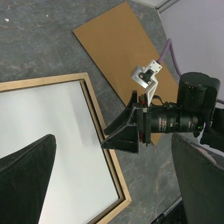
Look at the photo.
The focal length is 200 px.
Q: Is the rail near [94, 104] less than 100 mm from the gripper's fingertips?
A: Nope.
